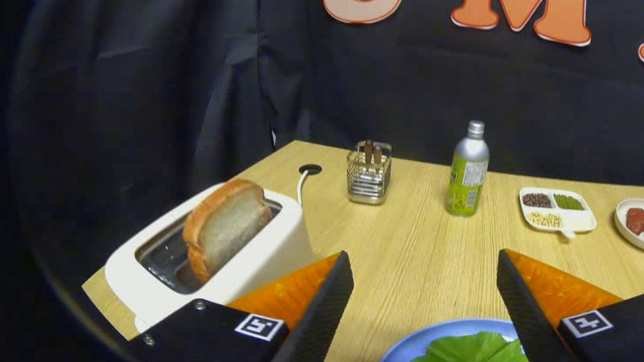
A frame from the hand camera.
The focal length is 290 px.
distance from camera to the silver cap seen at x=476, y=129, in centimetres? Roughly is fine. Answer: 42
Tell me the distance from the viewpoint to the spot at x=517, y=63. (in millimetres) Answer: 521
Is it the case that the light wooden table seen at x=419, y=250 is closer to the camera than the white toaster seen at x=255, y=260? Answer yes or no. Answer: no
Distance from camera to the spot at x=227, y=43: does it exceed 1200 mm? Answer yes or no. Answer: no
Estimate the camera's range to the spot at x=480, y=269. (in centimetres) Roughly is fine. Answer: 37
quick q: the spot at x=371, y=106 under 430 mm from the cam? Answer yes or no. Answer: no
